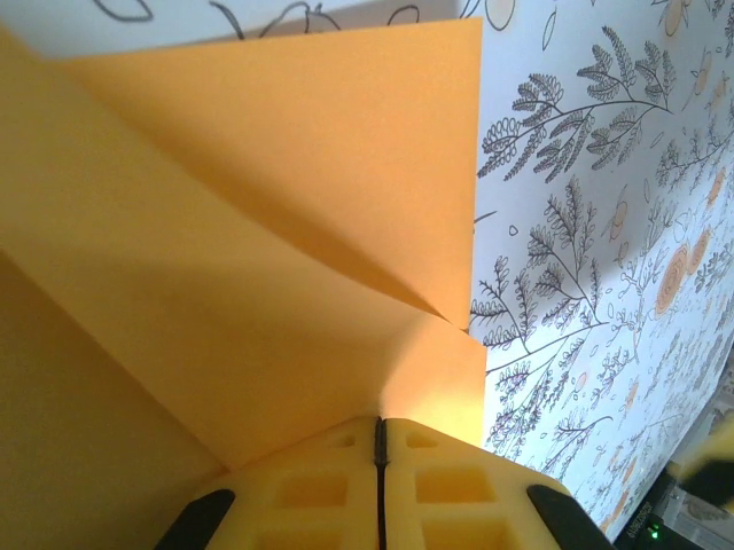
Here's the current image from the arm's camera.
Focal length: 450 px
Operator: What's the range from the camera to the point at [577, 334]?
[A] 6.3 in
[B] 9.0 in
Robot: [A] 6.3 in
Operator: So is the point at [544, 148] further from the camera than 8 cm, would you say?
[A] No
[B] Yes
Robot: [B] Yes
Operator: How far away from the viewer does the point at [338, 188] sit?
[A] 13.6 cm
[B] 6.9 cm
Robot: [B] 6.9 cm
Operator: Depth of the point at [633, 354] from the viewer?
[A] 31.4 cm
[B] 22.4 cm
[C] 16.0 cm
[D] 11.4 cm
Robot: [B] 22.4 cm
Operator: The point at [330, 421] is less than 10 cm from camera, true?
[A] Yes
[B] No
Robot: [A] Yes
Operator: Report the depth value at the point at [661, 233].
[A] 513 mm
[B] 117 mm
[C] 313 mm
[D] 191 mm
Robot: [D] 191 mm
